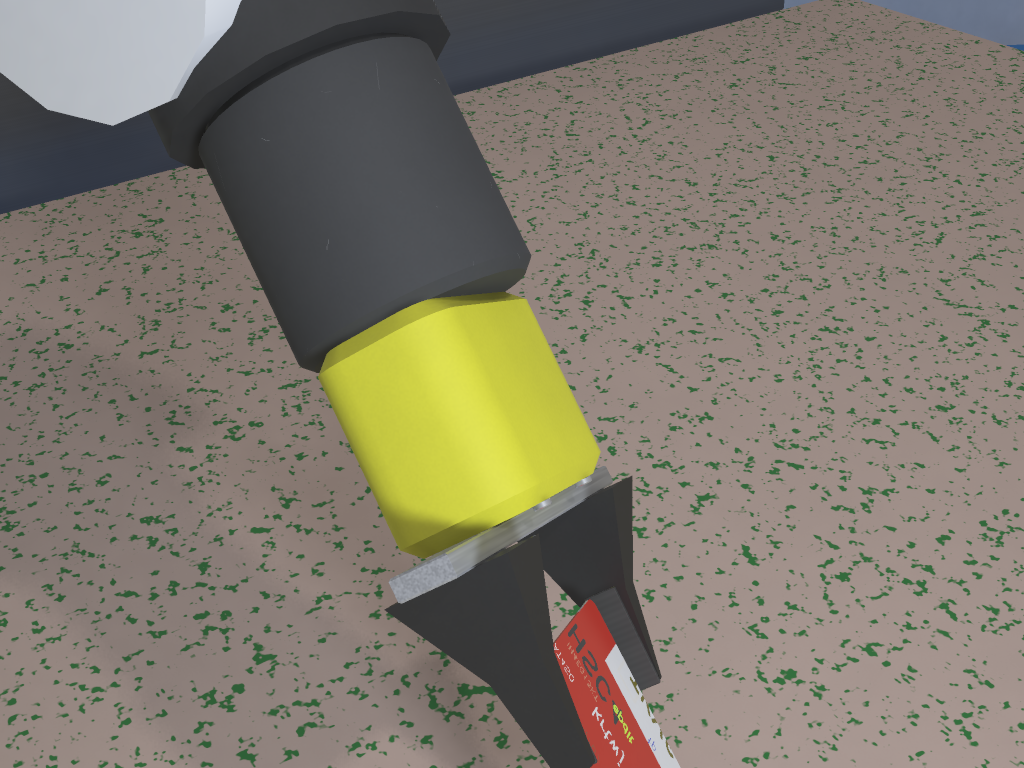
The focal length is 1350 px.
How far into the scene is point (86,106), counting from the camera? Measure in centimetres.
34.7 cm
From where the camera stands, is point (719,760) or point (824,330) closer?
point (719,760)
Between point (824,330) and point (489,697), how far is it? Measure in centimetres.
32.2 cm
